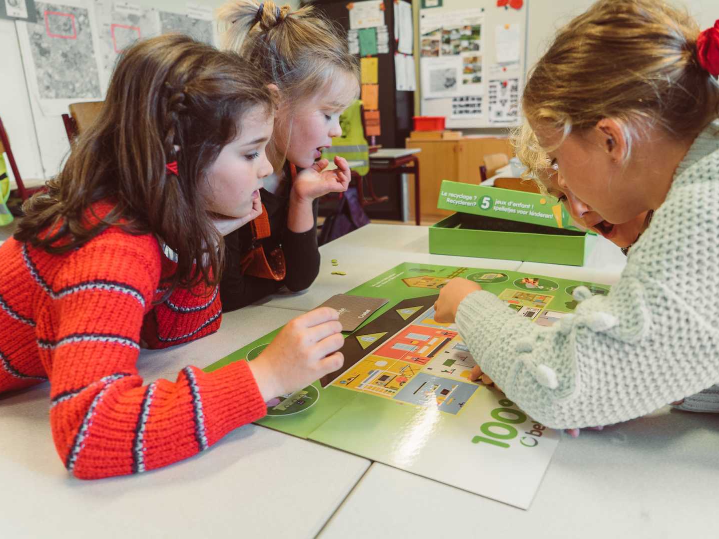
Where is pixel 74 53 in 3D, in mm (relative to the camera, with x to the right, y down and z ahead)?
(-1535, -1165, 2922)

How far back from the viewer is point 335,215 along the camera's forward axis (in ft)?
9.07

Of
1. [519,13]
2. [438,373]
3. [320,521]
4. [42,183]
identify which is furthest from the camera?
[519,13]

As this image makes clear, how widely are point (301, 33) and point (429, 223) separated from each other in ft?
10.9

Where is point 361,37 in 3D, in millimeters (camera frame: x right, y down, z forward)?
(21, -1932, 4424)

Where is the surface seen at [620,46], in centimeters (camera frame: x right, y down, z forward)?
(27, -23, 54)

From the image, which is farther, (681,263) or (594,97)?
(594,97)

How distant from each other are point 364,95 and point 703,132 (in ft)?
13.7

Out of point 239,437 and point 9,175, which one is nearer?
point 239,437

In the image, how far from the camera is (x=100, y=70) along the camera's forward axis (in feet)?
10.1

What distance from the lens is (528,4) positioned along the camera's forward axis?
4112mm

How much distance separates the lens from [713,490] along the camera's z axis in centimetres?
46

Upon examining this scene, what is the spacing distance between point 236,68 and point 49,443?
0.52 metres

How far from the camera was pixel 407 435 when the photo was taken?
0.55 metres

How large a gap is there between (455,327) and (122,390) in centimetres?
45

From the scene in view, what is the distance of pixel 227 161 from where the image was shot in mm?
729

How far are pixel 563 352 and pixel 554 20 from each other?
1.60 feet

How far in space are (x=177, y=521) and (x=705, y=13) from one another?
12.4ft

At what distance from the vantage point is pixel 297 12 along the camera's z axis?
45.9 inches

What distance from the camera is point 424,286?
1007 millimetres

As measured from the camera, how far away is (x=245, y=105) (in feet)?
2.39

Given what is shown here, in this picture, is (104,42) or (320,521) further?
(104,42)

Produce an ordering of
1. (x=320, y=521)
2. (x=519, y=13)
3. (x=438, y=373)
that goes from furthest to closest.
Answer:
(x=519, y=13), (x=438, y=373), (x=320, y=521)
